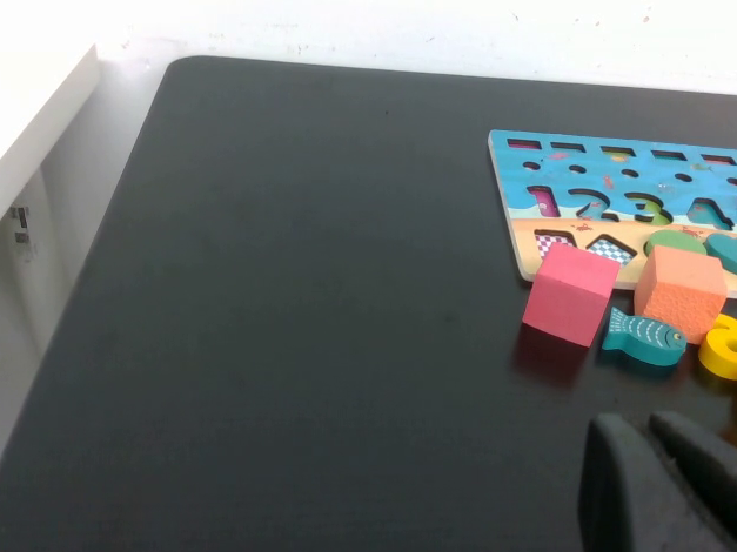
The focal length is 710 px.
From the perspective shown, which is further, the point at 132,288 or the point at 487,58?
the point at 487,58

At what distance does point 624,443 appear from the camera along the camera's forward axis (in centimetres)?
10.1

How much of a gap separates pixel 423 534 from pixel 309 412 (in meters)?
0.071

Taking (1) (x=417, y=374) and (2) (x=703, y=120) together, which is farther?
(2) (x=703, y=120)

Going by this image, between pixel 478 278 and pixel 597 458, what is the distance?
0.286m

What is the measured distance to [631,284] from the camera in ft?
1.303

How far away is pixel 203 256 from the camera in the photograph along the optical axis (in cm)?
38.5

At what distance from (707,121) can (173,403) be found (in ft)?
1.708

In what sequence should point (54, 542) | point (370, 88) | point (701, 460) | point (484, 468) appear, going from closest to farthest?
point (701, 460) < point (54, 542) < point (484, 468) < point (370, 88)

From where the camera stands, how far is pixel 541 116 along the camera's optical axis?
58.9 centimetres

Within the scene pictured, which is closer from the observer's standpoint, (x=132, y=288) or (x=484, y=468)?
(x=484, y=468)

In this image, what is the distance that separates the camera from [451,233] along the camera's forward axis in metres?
0.429

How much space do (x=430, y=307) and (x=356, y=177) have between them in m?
0.140

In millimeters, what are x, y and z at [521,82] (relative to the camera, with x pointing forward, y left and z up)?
(650, -138, 175)

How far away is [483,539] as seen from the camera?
25.9cm

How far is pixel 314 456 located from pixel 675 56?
560 mm

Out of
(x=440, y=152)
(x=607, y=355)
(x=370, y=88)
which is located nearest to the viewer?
(x=607, y=355)

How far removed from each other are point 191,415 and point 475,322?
5.81 inches

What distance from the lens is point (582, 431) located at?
0.307m

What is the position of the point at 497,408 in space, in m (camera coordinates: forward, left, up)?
(0.314, -0.057, -0.058)

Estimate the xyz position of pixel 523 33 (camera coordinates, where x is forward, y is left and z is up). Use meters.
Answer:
(0.644, -0.138, 0.217)

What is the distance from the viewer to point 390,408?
30.7 cm

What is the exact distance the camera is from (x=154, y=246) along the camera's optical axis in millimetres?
388
